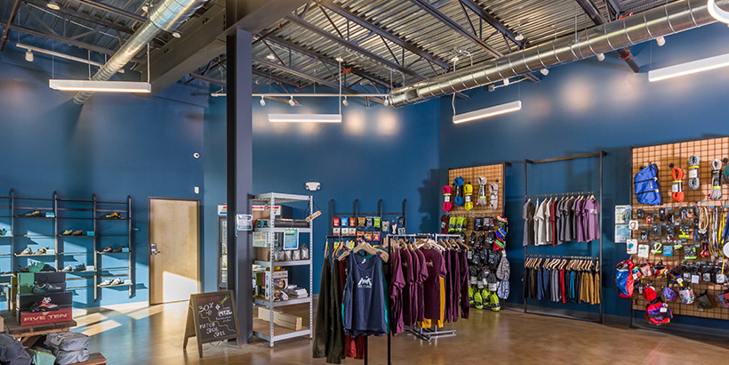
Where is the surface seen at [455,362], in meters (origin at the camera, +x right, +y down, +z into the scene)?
(1.05, 2.08, 5.35)

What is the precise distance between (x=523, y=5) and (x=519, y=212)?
4020 mm

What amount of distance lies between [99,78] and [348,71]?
15.0 feet

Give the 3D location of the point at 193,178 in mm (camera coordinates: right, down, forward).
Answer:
(-3880, -92, 10422)

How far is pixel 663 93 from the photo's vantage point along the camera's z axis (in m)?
7.51

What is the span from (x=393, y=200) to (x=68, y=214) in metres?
6.56

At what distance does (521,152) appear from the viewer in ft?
30.4

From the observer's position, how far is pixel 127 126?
9.49 meters

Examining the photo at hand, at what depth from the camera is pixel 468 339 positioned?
21.2 feet

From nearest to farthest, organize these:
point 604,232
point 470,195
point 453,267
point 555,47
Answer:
point 453,267 < point 555,47 < point 604,232 < point 470,195

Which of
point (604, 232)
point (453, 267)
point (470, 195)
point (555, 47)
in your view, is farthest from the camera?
point (470, 195)

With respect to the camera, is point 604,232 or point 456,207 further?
point 456,207

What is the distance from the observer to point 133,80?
9.61 meters

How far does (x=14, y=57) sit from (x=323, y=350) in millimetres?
7868

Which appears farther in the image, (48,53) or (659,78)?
(48,53)

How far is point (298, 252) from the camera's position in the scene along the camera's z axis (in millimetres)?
6634

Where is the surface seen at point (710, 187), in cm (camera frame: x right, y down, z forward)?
(511, 7, 685)

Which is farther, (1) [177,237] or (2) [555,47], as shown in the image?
(1) [177,237]

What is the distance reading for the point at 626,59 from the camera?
7.41 meters

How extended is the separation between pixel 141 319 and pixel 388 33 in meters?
6.46

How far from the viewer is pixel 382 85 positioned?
1024 centimetres

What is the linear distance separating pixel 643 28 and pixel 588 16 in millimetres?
1414

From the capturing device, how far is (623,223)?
775 cm
